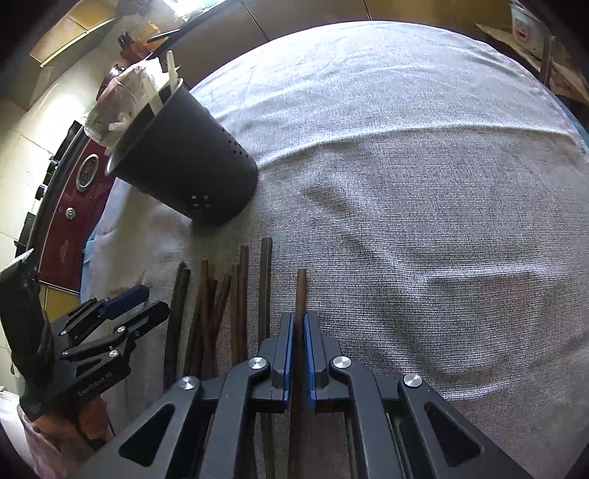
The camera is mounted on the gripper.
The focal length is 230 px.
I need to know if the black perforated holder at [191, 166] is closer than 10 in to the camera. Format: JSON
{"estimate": true}
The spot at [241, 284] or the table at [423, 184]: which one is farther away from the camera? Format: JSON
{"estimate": "spot at [241, 284]"}
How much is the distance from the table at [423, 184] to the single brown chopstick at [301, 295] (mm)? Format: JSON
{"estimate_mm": 104}
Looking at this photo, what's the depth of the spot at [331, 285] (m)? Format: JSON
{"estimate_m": 0.129}
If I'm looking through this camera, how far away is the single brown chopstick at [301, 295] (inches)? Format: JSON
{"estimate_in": 5.2}
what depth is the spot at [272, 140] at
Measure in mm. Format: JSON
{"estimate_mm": 185}
